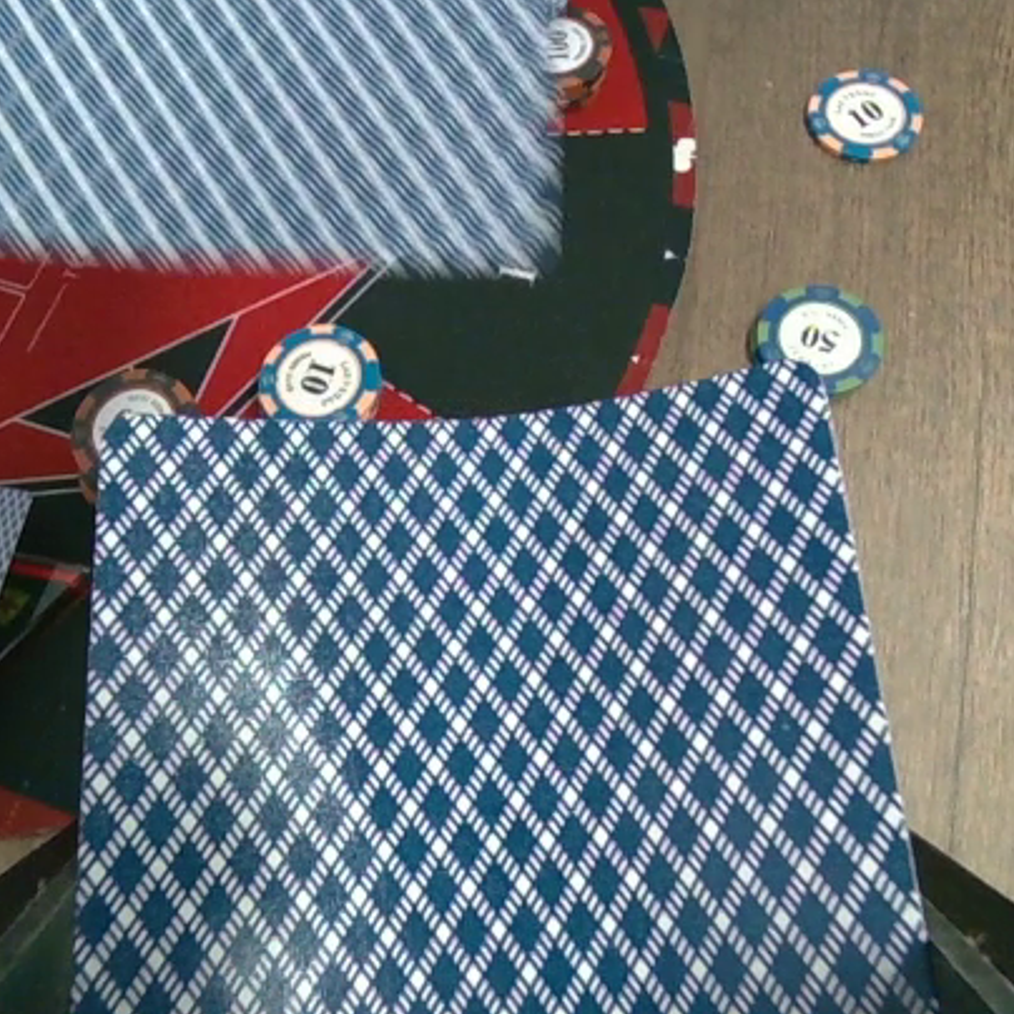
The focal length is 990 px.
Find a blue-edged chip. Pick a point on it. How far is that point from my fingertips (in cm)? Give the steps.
Where the fingertips would meet: pixel (483, 846), depth: about 9.5 cm
Blue-edged chip: pixel (821, 327), depth: about 31.9 cm
Forward = object depth - fingertip depth = 31.9 - 9.5 = 22.4 cm
Right of the fingertips: about 11.1 cm
Down from the fingertips: about -8.7 cm
Total distance = sqrt(forward^2 + right^2 + down^2) = sqrt(22.4^2 + 11.1^2 + (-8.7)^2) = 26.5 cm
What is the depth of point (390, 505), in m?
0.079
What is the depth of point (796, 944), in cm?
6.5
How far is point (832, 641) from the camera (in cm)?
7.2
